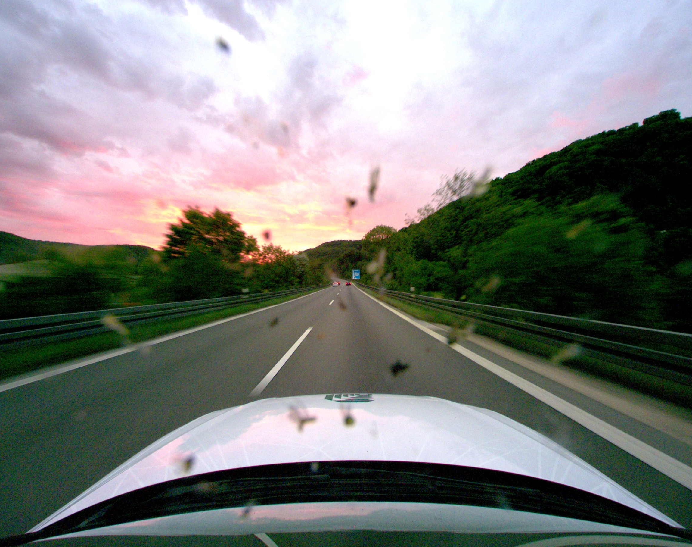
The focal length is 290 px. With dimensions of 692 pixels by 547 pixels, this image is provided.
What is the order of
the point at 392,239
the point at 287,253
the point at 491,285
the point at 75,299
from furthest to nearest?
the point at 392,239, the point at 287,253, the point at 491,285, the point at 75,299

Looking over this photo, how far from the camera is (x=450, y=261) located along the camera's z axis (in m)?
35.9

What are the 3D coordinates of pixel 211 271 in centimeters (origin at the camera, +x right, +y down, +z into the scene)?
(-922, -9, 1990)

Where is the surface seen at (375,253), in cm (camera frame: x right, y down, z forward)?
(784, -525, 7858)

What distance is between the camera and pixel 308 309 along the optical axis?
1777 centimetres

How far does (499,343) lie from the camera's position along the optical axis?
24.5 feet

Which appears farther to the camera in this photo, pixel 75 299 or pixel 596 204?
pixel 596 204

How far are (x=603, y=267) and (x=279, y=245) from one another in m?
49.3

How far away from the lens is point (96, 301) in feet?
36.8

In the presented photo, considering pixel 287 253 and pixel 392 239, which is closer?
pixel 287 253

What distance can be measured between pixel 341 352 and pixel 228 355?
2487 mm

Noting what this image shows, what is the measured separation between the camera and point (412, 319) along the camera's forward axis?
12646mm

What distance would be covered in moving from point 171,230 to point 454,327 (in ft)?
87.9

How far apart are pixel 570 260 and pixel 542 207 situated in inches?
559

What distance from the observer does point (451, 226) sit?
35198mm

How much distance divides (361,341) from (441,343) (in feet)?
6.77

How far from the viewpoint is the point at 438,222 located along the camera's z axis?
41221 mm

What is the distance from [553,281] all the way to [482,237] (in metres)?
19.7

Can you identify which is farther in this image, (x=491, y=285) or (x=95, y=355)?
(x=491, y=285)

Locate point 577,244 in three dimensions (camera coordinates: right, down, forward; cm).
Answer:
(1364, -167, 1739)

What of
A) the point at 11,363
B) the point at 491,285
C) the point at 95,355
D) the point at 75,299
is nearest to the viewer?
the point at 11,363

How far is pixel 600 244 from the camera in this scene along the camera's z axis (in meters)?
16.6

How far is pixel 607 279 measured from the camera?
53.4 feet
